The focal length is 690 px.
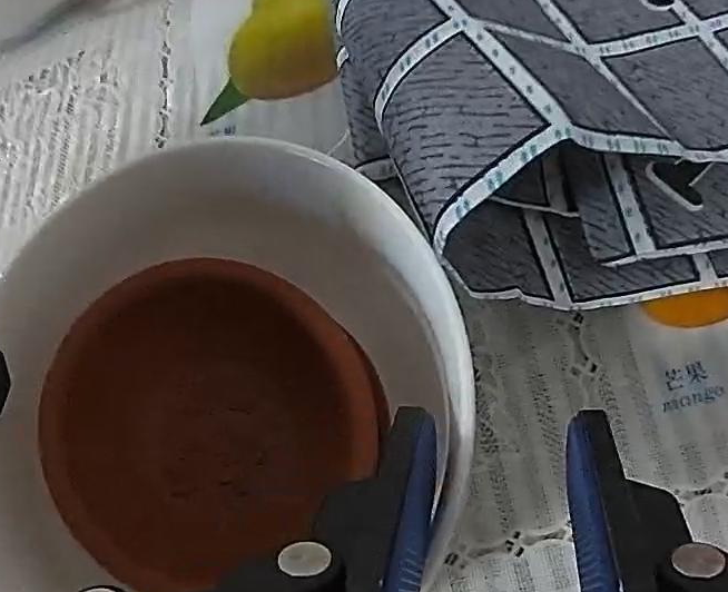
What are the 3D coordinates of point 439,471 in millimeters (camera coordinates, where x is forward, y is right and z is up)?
(116, 12, -31)

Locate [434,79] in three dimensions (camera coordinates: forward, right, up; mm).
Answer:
(138, 14, 45)

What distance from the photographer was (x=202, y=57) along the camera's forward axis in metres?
0.252

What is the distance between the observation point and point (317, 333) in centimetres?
14.0

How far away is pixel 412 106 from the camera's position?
0.140 meters

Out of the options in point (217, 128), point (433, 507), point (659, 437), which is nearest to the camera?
point (433, 507)

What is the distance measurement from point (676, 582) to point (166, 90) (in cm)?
24.2

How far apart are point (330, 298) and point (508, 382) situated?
52 millimetres

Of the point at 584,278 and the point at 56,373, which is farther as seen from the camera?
the point at 584,278

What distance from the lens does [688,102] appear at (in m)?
0.153

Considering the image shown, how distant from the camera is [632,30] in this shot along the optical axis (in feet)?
0.546

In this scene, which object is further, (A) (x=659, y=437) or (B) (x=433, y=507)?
(A) (x=659, y=437)

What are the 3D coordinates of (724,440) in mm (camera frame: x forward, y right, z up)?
(148, 86, -37)

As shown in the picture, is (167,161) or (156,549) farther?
(167,161)

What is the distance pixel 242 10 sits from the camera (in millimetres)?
252

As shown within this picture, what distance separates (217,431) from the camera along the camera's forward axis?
0.141 m

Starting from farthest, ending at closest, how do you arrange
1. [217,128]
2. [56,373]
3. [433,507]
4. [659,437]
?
[217,128] > [659,437] > [56,373] > [433,507]

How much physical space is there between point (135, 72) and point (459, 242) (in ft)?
0.591

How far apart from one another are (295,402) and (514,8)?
110 millimetres

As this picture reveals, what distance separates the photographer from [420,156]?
135mm

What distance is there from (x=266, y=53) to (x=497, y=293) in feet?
0.489

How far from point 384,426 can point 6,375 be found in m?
0.087

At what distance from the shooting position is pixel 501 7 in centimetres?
15.8
